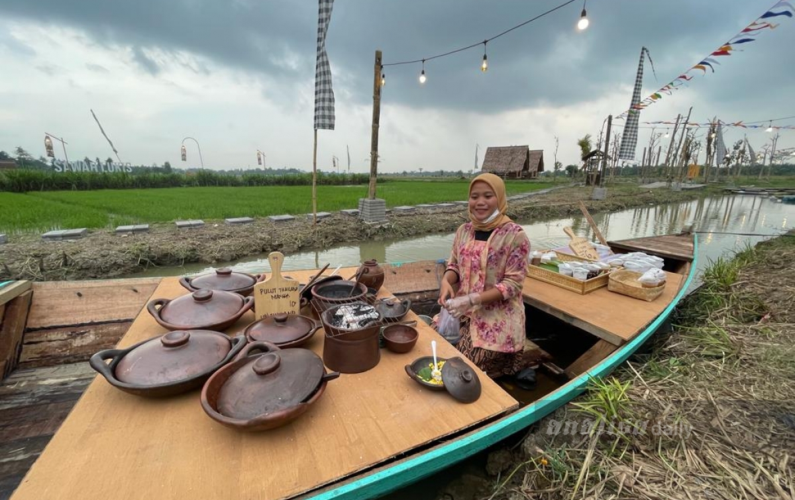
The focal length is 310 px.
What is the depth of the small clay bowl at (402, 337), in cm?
166.5
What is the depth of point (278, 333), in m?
1.587
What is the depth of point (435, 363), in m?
1.445
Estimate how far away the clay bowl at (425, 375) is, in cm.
144.0
